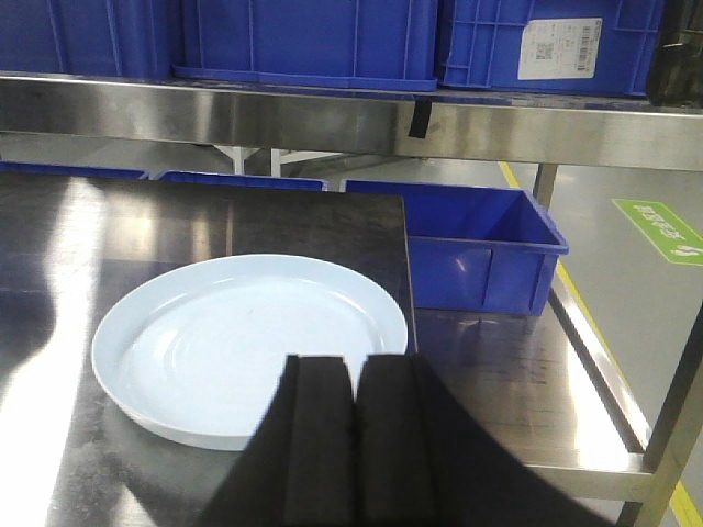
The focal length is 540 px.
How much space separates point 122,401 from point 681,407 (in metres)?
0.70

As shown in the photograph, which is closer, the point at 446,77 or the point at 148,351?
the point at 148,351

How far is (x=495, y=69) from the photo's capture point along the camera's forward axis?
0.75 meters

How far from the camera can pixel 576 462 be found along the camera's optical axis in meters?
0.78

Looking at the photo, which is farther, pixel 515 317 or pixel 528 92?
pixel 515 317

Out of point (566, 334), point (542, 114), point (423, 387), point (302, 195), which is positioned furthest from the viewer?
point (566, 334)

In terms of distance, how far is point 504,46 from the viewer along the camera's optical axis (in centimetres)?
74.2

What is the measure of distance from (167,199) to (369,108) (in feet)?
0.77

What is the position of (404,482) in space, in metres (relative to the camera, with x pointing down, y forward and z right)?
(0.034, 0.079, 0.008)

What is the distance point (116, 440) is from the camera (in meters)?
0.28

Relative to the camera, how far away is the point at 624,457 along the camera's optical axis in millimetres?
795

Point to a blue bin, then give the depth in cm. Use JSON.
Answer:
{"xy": [473, 248], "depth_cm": 108.1}

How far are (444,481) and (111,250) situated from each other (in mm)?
448

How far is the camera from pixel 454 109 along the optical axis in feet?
1.88

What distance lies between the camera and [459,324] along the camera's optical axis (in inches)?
43.79

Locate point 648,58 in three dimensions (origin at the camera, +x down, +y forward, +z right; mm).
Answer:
(-245, 722, 388)

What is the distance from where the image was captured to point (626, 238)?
6.815 feet

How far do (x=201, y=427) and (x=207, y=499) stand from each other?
45 mm
